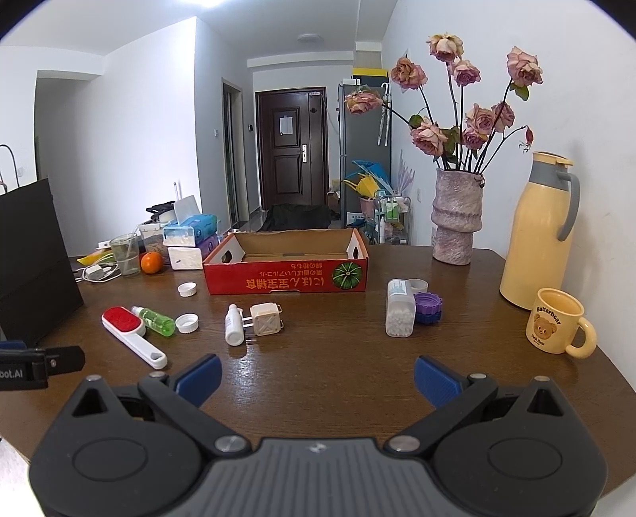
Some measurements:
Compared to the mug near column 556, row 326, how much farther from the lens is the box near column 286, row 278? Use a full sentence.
Seen from the camera, the box near column 286, row 278 lies further off than the mug near column 556, row 326 by about 223 millimetres.
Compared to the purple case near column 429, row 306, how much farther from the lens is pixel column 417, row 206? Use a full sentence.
Seen from the camera, pixel column 417, row 206 lies further off than the purple case near column 429, row 306 by about 1543 millimetres.
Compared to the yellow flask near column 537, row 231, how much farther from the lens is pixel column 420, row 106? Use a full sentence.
Seen from the camera, pixel column 420, row 106 lies further off than the yellow flask near column 537, row 231 by about 1246 millimetres.
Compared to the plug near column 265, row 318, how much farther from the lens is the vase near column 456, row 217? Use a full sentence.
Seen from the camera, the vase near column 456, row 217 lies further off than the plug near column 265, row 318 by about 198 millimetres.
